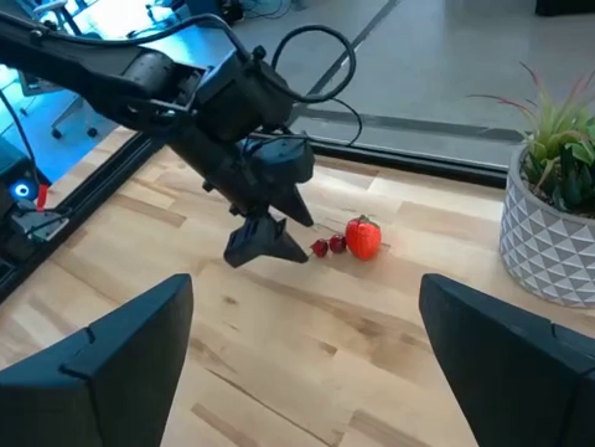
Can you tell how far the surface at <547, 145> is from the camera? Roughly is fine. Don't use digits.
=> three hundred forty millimetres
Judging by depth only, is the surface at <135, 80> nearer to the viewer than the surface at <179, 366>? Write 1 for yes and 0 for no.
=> 0
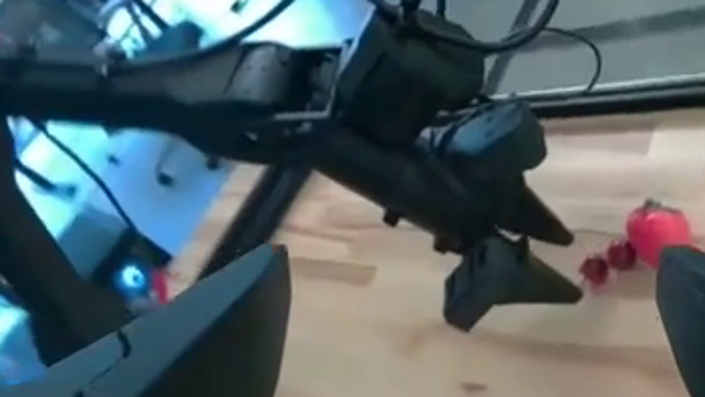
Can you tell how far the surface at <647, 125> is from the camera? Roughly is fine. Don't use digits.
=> five hundred fifty-five millimetres
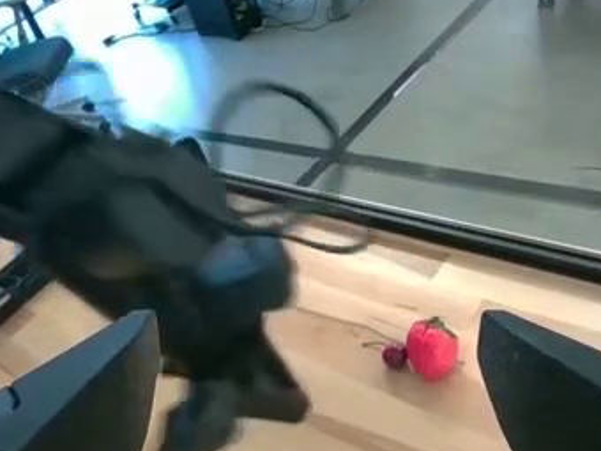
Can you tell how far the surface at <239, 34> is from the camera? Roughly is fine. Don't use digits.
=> three thousand eight hundred twenty-four millimetres
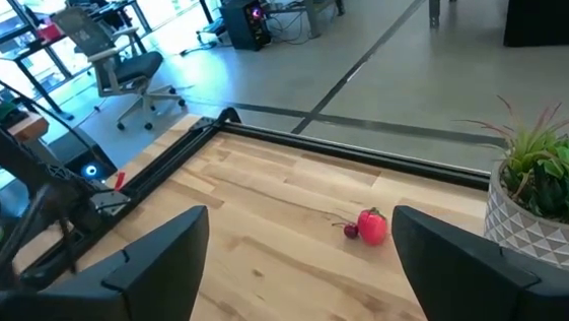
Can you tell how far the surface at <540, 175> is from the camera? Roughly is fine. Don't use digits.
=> three hundred twenty-one millimetres
